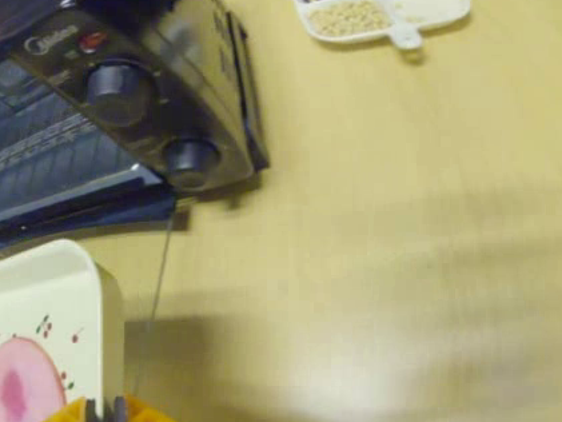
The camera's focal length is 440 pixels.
Operator: How far away from the viewer does the round pink food at (18, 394) sit? I need it in millimetres. Leave out the unit.
Robot: 149
Operator: Report the point-to-point distance between the white dish at (30, 321) and the round pink food at (18, 394). I need it in millimetres. Leave out the unit.
Robot: 42
Operator: Please report the distance between the lens and the spot at pixel (79, 176). I need it in millimetres. Leave out the unit.
Robot: 322
Operator: Which is closer to the camera if you compare the spot at pixel (367, 229) and the white dish at (30, 321)?
Robot: white dish at (30, 321)
Operator: Work out how far the spot at pixel (295, 225) is from the spot at pixel (203, 195). I need it in millimetres. Leave out the unit.
Robot: 84
Operator: I want the one farther from the camera, the spot at pixel (11, 313) or the spot at pixel (295, 225).
Robot: spot at pixel (295, 225)
Operator: Quick one: how much further out is the spot at pixel (390, 271) than the spot at pixel (453, 351)? I need it in millimetres. Leave out the unit.
Robot: 36
